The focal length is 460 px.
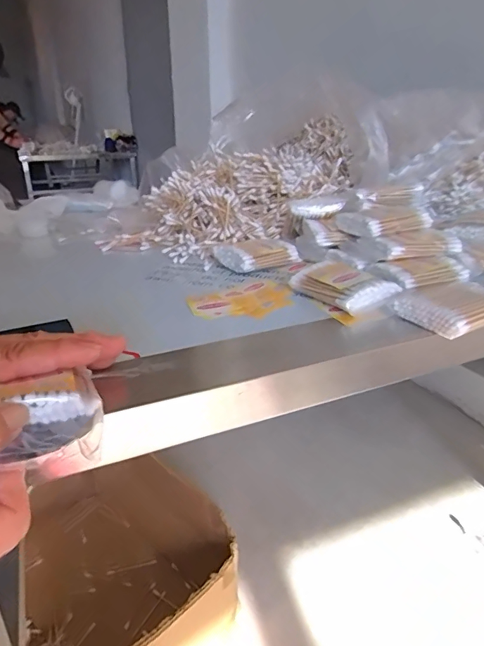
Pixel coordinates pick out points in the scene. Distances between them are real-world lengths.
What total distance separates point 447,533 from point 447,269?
0.529 m

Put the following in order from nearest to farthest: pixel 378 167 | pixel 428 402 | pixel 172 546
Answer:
pixel 378 167 → pixel 172 546 → pixel 428 402

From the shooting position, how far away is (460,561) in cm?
69.9

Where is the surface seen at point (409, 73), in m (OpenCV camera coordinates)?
(0.239, -0.355, 0.656)

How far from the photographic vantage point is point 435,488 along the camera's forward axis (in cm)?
81.4

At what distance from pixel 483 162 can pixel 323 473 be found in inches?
22.09

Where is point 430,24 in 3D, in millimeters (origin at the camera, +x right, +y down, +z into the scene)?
(214, -339, 523)

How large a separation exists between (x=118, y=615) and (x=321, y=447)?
448 millimetres

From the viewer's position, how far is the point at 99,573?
2.159 ft

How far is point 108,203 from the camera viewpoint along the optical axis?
2.628 ft

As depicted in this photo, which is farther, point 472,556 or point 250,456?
point 250,456

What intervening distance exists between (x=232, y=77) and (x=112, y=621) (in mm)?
1514

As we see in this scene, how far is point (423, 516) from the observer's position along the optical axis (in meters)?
0.761

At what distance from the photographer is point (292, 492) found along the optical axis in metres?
0.804

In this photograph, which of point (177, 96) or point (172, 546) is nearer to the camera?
point (172, 546)

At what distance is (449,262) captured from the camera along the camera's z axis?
1.366 feet

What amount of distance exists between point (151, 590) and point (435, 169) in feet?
2.242

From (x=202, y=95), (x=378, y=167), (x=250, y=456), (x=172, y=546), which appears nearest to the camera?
(x=378, y=167)

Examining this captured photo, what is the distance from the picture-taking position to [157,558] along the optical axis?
675 millimetres

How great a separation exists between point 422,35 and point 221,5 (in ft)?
3.919

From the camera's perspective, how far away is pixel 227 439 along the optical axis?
856 mm

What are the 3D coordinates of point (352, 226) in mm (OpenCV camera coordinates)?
(108, -94, 447)
